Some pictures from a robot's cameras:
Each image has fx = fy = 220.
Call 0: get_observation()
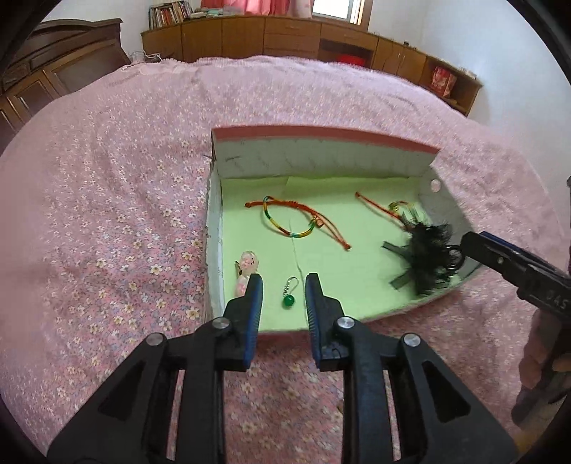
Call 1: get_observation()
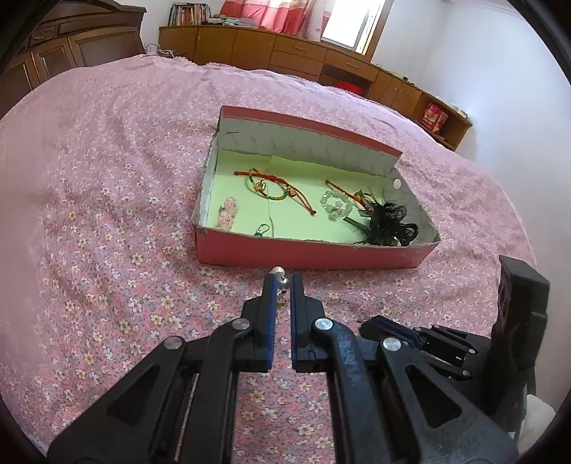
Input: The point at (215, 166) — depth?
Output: 25.8 centimetres
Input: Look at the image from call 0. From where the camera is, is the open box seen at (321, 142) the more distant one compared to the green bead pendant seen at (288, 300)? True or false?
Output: true
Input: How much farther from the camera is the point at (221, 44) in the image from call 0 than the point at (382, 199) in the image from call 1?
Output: 99.9 centimetres
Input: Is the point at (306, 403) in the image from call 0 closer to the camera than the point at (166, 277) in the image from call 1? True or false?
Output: true
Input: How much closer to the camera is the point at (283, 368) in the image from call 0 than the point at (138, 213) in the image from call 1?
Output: 4.6 centimetres
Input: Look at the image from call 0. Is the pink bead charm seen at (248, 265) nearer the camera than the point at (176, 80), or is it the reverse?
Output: the pink bead charm seen at (248, 265)
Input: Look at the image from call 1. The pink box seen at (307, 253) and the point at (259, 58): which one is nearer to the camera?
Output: the pink box seen at (307, 253)
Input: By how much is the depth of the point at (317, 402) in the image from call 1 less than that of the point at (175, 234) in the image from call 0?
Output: 6.5 centimetres
